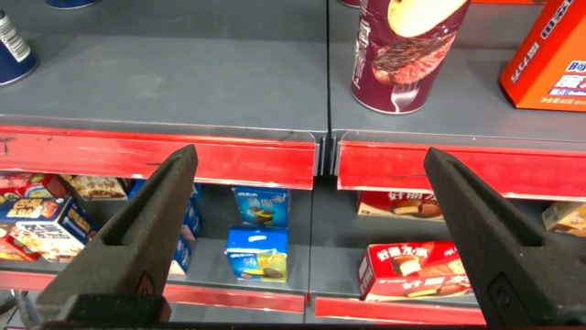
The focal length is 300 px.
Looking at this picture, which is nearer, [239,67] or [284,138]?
[284,138]

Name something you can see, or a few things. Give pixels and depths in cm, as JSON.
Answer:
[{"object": "purple can", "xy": [402, 50], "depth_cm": 20.1}, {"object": "orange box", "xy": [549, 50], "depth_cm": 20.9}]

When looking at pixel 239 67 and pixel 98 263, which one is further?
pixel 239 67

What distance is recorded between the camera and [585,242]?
0.61m

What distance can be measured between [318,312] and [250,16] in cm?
51.8

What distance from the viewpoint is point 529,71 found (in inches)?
8.88

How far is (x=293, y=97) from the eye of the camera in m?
0.26

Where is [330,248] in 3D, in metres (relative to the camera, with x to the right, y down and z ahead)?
(0.078, 0.170, 0.600)

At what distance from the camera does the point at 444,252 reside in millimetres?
479

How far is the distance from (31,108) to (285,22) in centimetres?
26.6

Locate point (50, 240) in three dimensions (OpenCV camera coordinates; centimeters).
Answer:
(-42.1, 13.3, 51.7)

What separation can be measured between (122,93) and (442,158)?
0.27 meters

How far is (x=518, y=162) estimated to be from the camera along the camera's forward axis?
218 mm

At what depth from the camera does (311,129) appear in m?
0.23

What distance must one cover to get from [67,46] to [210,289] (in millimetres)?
437

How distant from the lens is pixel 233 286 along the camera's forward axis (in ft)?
1.80

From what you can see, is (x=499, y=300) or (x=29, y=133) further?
(x=29, y=133)

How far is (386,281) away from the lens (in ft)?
1.53
